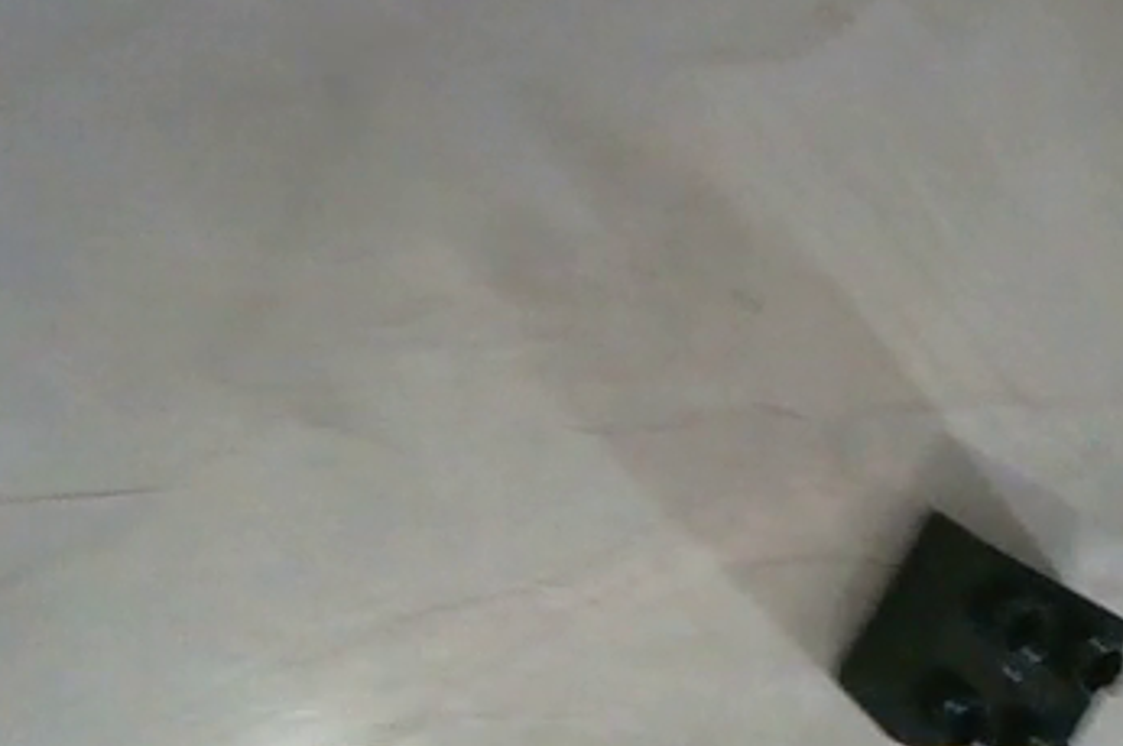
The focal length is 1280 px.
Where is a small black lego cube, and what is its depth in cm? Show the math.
Pixel: (978, 650)
Endpoints: (877, 603), (1080, 719)
Apparent size = √((1080 - 877)² + (719 - 603)²) = 234 px
True size ≈ 3.5 cm
Distance = focal length × true size / apparent size = 1280 × 3.5 / 234 = 19.1 cm
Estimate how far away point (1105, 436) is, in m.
0.207
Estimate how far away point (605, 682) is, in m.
0.189
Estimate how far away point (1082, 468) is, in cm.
20.7
